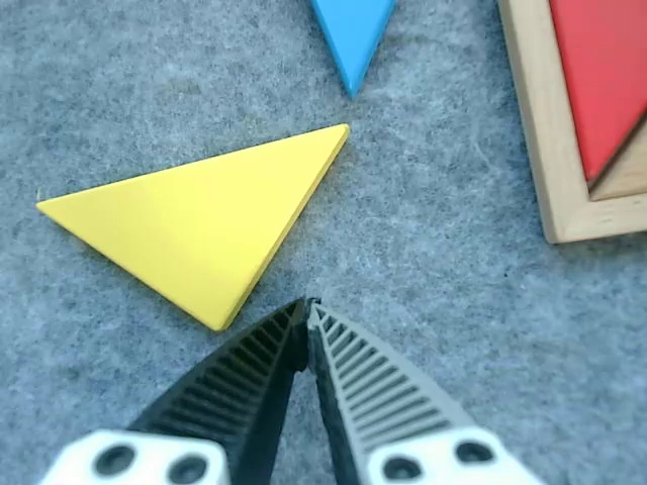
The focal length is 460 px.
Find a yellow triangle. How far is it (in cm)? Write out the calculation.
Location: (203, 227)
Opposite edges: (191, 163), (232, 321)
Size in the image = √((232 - 191)² + (321 - 163)²) = 163 px
True size ≈ 4.5 cm
Depth = focal length × true size / size in the image = 460 × 4.5 / 163 = 12.7 cm
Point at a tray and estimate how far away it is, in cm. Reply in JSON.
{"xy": [536, 132], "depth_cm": 11.7}
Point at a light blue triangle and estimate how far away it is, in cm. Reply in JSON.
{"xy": [353, 30], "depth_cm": 12.4}
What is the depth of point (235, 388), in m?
0.090
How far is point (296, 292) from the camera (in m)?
0.129
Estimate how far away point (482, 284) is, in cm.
12.4
